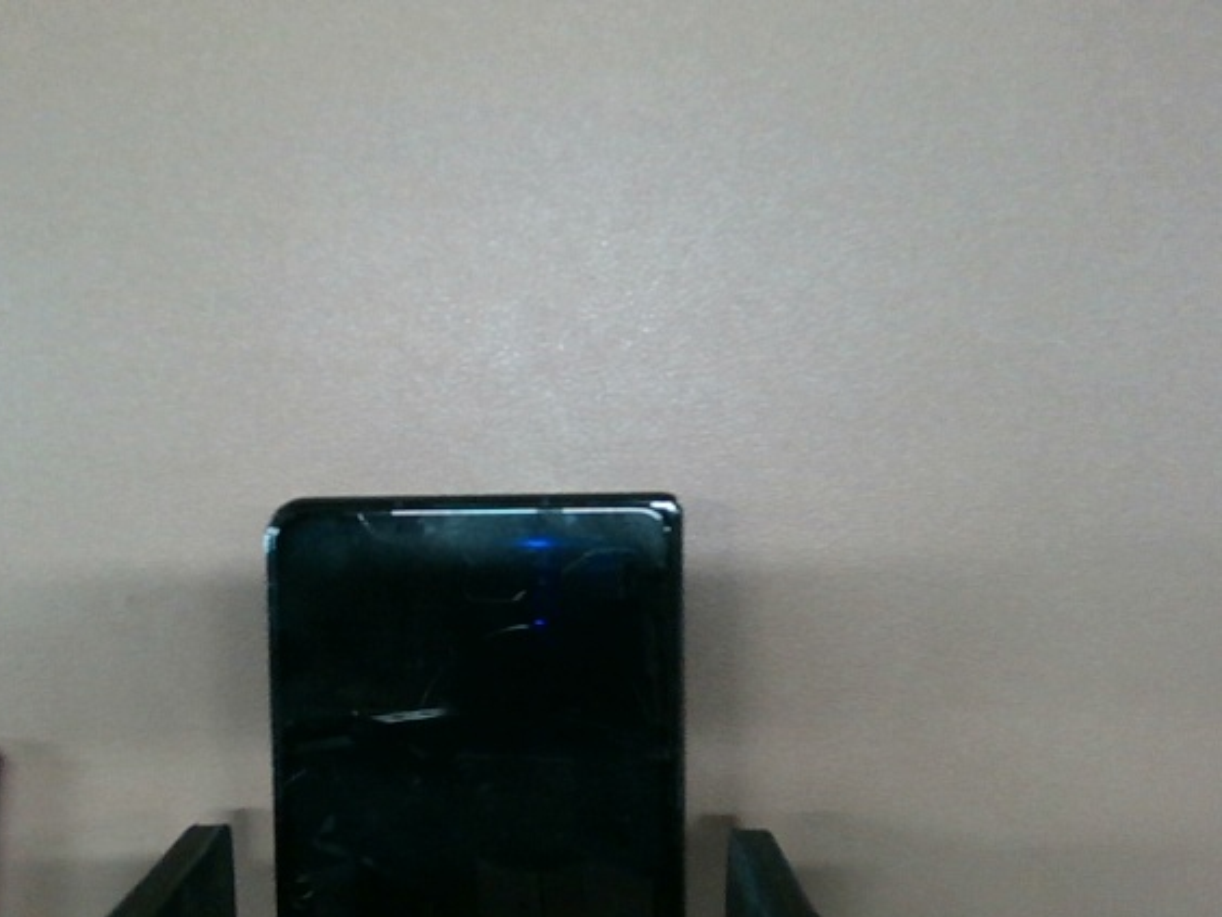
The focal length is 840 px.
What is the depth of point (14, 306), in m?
0.150
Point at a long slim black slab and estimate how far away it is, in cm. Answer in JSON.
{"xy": [477, 735], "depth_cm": 14.0}
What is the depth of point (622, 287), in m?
0.149
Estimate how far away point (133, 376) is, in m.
0.151
